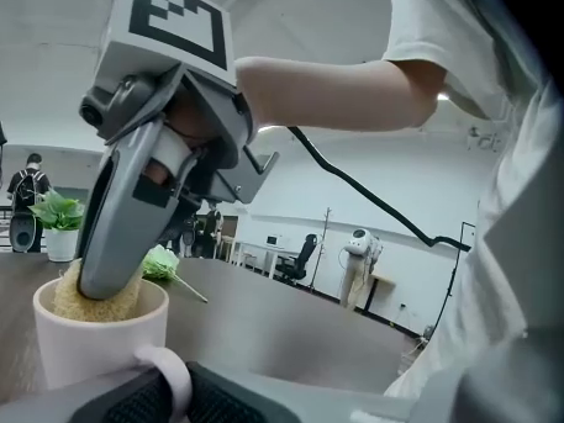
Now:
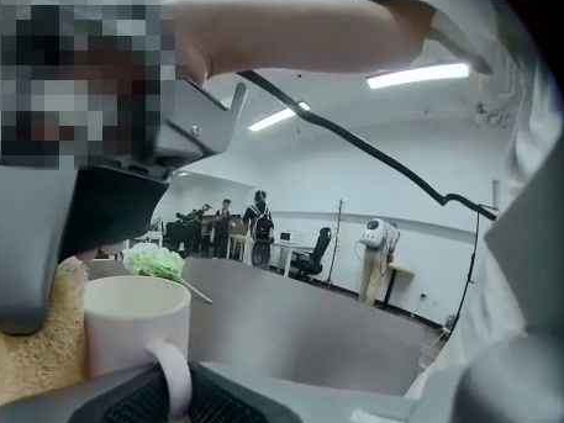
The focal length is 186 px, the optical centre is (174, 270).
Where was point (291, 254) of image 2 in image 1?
[277, 258]
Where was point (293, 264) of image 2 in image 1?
[277, 268]
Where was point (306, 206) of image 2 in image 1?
[294, 212]
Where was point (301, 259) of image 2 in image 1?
[286, 263]
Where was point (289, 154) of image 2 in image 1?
[281, 160]
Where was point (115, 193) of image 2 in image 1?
moved
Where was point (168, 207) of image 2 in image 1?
hidden
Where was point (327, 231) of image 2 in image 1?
[313, 237]
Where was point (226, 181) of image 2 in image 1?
hidden
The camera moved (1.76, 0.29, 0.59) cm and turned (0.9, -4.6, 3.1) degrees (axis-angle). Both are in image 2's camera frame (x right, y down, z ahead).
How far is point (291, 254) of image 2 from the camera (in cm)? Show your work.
Match in image 1: (277, 258)
Lens distortion: too large to triangulate
Depth ≈ 316.6 cm
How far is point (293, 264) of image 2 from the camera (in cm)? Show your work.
Match in image 1: (277, 268)
Lens distortion: too large to triangulate
Depth ≈ 314.4 cm
